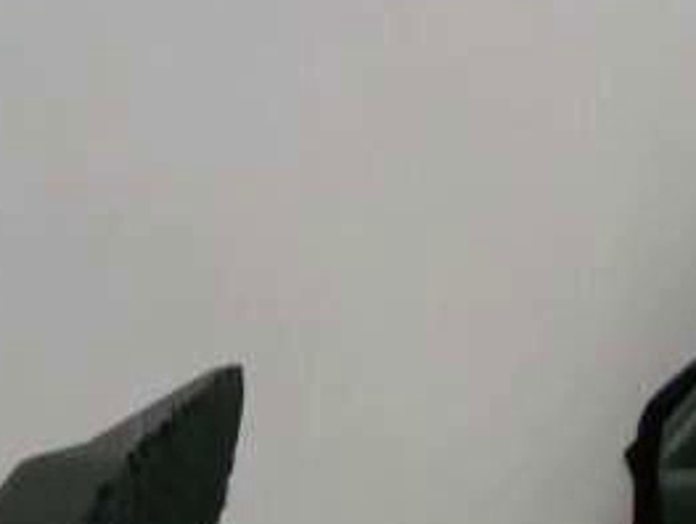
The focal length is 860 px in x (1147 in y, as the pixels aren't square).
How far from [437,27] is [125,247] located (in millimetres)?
183

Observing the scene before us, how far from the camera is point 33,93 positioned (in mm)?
475

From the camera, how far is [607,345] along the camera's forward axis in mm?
470

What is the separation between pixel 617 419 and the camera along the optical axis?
47.1 cm

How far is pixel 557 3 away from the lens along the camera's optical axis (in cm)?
46.6

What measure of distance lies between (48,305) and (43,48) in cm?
9.6

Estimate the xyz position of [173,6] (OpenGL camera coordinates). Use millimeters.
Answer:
(-85, 95, -472)

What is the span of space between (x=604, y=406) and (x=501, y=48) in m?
0.158

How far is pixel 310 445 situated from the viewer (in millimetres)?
476

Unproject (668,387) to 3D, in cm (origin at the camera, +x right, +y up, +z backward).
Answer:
(18.2, -5.2, -46.7)

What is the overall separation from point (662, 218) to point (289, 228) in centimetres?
20.5

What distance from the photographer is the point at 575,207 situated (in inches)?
18.44

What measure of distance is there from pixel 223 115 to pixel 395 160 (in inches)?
3.52

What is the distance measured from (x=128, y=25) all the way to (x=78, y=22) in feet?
0.079

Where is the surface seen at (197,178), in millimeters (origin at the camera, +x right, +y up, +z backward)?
(-75, 31, -474)

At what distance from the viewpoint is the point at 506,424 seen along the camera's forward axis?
0.473m

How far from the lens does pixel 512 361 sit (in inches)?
18.58

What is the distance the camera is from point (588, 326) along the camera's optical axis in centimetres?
47.0
